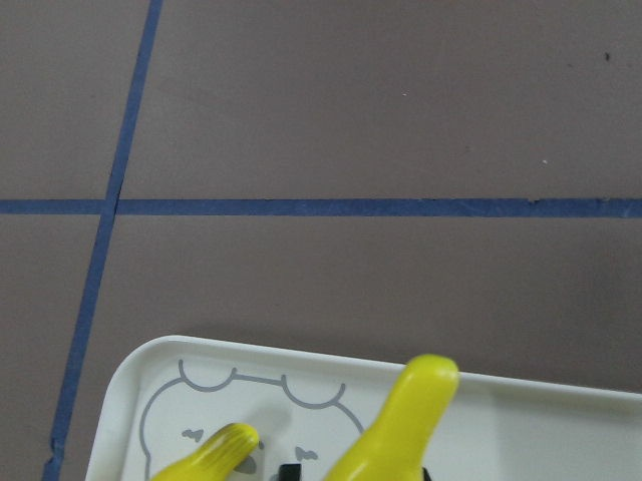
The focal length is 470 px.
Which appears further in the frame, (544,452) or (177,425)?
(177,425)

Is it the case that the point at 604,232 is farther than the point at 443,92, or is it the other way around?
the point at 443,92

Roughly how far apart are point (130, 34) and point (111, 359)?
221 millimetres

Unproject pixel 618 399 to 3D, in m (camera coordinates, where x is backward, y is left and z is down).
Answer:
(-0.191, -0.122, 0.064)

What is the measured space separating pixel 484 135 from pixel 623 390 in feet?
0.44

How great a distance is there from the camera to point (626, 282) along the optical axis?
209 millimetres

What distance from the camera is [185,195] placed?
273 mm

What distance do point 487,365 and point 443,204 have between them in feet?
0.27

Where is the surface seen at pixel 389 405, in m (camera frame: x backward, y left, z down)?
(-0.182, -0.027, 0.063)

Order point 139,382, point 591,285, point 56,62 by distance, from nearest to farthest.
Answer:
1. point 591,285
2. point 139,382
3. point 56,62

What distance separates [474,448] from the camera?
200 mm

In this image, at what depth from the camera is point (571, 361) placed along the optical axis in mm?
204

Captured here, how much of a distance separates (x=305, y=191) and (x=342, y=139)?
37mm

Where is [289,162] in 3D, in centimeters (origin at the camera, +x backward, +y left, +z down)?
(-26.5, 1.8, -4.6)

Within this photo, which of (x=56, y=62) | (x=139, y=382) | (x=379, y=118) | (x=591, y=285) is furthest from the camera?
(x=56, y=62)

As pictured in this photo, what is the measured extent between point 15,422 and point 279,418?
150 mm

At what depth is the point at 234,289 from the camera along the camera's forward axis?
9.76 inches

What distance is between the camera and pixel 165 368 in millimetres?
240

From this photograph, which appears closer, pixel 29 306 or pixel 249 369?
pixel 249 369

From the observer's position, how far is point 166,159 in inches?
11.16

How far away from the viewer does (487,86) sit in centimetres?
25.4

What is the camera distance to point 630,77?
0.24 meters

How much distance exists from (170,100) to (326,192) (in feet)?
0.41
